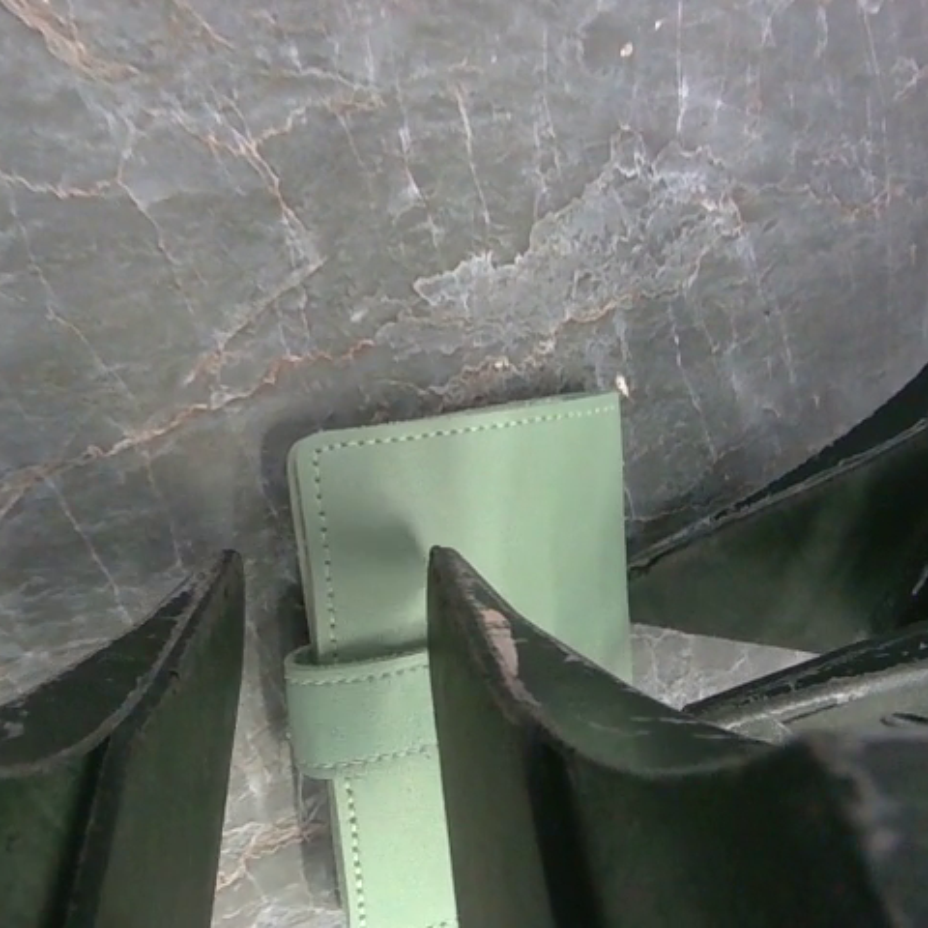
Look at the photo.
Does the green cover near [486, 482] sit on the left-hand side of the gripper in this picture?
no
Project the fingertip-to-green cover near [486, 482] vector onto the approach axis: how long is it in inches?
0.8 in more.
